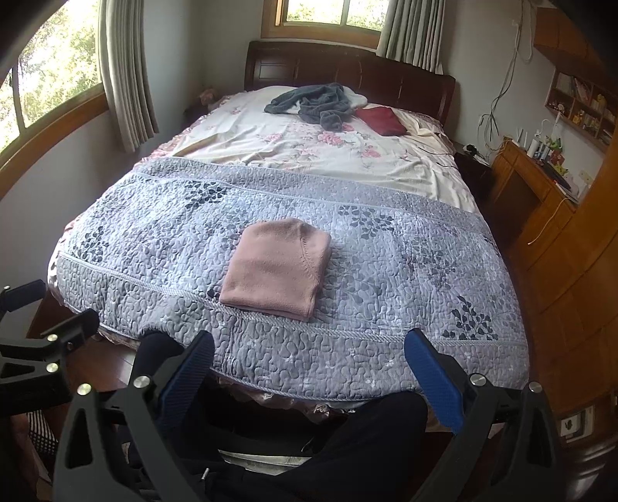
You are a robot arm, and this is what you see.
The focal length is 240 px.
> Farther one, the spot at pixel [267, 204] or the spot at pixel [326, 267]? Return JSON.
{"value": "spot at pixel [267, 204]"}
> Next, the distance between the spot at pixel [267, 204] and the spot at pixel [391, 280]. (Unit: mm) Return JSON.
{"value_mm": 488}
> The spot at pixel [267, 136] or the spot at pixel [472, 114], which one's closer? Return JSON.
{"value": "spot at pixel [267, 136]"}
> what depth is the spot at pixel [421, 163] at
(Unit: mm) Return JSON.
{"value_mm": 1107}
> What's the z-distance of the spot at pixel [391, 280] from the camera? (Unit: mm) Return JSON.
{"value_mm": 607}
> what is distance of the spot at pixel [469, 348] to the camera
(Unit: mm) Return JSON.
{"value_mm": 476}
